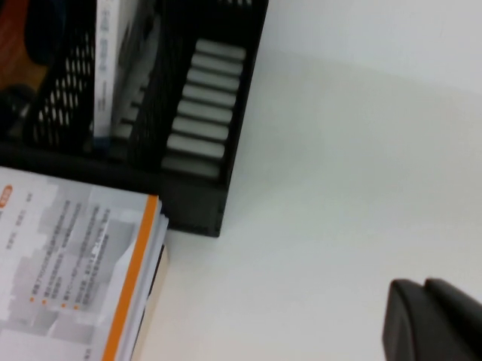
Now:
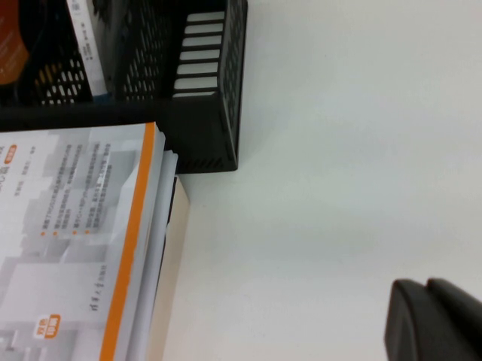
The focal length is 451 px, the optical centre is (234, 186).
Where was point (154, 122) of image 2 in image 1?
[157, 196]
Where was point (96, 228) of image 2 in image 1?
[85, 305]
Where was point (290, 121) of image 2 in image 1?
[276, 195]
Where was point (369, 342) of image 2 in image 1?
out of view
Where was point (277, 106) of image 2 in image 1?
[267, 175]
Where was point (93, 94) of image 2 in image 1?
[95, 136]
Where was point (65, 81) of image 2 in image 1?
[65, 105]
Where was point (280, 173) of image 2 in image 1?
[258, 249]
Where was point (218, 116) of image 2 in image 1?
[218, 203]
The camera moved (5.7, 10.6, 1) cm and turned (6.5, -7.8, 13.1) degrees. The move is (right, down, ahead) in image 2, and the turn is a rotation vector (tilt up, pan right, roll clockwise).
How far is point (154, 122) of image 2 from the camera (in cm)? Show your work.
In image 1: (157, 196)
Lens distortion: small
Without the rotation = (157, 196) rotated by (-6.5, 7.8, -13.1) degrees = (228, 257)
Parallax in y = 257 - 122 = 135 px
Pixels from centre = 257 - 186 = 71 px
Depth = (focal length * move down - pixels from centre * move ahead) / parallax = (451 * 10.6 - 71 * 1) / 135 = (4780.6 - 71) / 135 = 4709.6 / 135 = 34.9 cm
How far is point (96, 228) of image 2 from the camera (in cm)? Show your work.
In image 1: (85, 305)
Lens distortion: small
Without the rotation = (85, 305) rotated by (-6.5, 7.8, -13.1) degrees = (182, 381)
Parallax in y = 381 - 228 = 153 px
Pixels from centre = 381 - 186 = 195 px
Depth = (focal length * move down - pixels from centre * move ahead) / parallax = (451 * 10.6 - 195 * 1) / 153 = (4780.6 - 195) / 153 = 4585.6 / 153 = 30.0 cm
